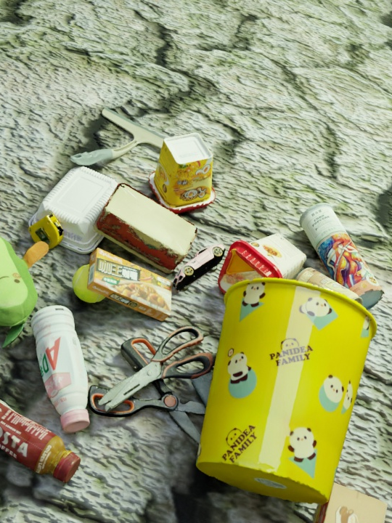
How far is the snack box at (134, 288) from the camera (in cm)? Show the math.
Opposite edges: (90, 266), (171, 303)
Real span across the view ≈ 15.0 cm
Span in pixels = sqrt((171 - 90)^2 + (303 - 266)^2) = 89 px
Focal length ≈ 670 px
Distance = focal length * real span / span in pixels = 670 * 15.0 / 89 = 112.9 cm
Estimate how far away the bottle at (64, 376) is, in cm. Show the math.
Opposite edges: (48, 306), (76, 432)
Real span across the view ≈ 19.7 cm
Span in pixels = sqrt((76 - 48)^2 + (432 - 306)^2) = 129 px
Distance = focal length * real span / span in pixels = 670 * 19.7 / 129 = 102.3 cm
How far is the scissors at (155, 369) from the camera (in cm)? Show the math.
Opposite edges: (96, 403), (213, 357)
Real span across the view ≈ 19.7 cm
Span in pixels = sqrt((213 - 96)^2 + (403 - 357)^2) = 126 px
Distance = focal length * real span / span in pixels = 670 * 19.7 / 126 = 104.8 cm
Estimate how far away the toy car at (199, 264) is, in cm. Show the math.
Opposite edges: (172, 285), (224, 246)
Real span across the view ≈ 11.6 cm
Span in pixels = sqrt((224 - 172)^2 + (285 - 246)^2) = 65 px
Distance = focal length * real span / span in pixels = 670 * 11.6 / 65 = 119.6 cm
